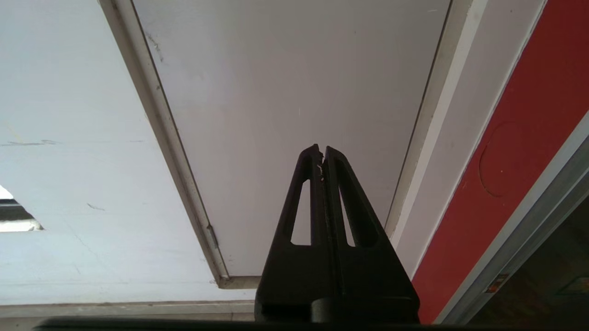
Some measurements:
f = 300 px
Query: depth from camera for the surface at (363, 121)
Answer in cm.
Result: 61.9 centimetres.
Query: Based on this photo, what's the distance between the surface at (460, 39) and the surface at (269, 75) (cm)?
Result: Straight line: 33.3 centimetres.
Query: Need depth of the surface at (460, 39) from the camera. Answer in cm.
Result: That's 50.5 centimetres.
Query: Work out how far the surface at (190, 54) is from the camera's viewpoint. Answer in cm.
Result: It's roughly 51.8 centimetres from the lens.
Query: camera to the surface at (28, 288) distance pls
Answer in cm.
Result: Approximately 105.9 centimetres.
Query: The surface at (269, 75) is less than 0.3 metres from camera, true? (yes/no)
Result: no
